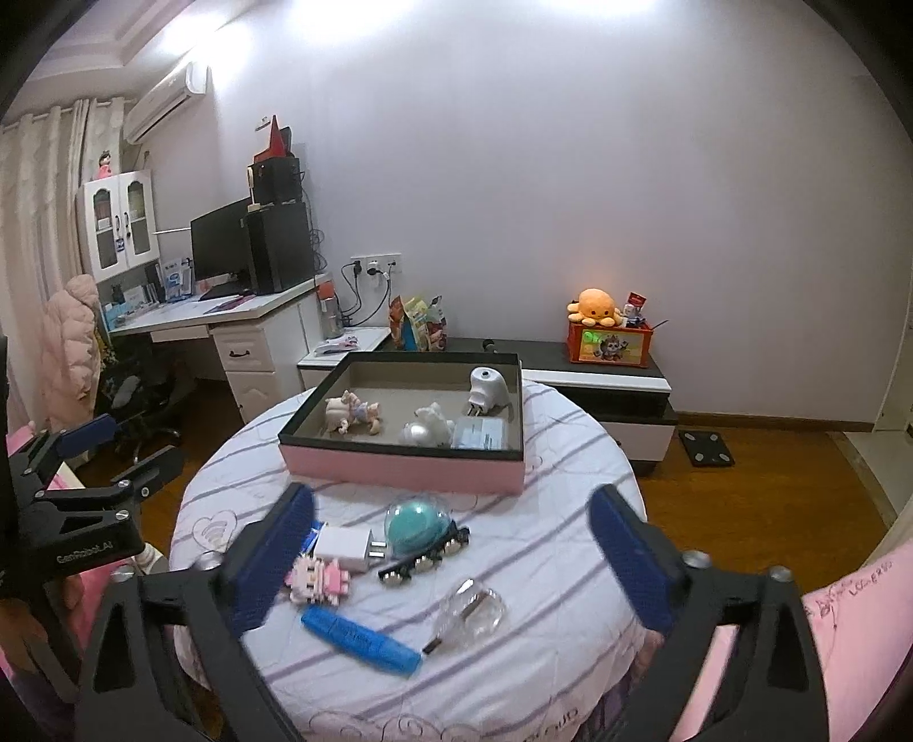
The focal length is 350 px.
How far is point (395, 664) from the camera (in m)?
0.197
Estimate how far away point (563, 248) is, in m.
1.307
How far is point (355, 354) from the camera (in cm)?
57.1
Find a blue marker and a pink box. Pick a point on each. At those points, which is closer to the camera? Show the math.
Blue marker: at (372, 648), depth ≈ 20.6 cm
Pink box: at (404, 382), depth ≈ 57.5 cm
Comparison: 20.6 < 57.5
Closer to the camera: blue marker
